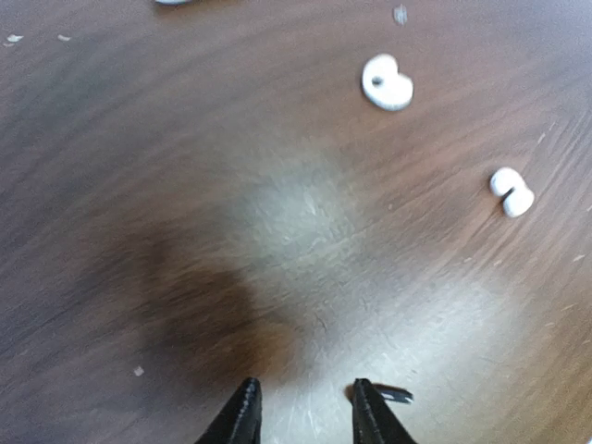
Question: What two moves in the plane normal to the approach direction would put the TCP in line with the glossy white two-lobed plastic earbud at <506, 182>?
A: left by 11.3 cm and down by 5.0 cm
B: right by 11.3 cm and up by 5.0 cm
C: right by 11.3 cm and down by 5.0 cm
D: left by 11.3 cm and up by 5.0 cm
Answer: B

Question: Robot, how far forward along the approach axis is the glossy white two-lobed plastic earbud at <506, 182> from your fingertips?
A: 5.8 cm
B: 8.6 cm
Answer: B

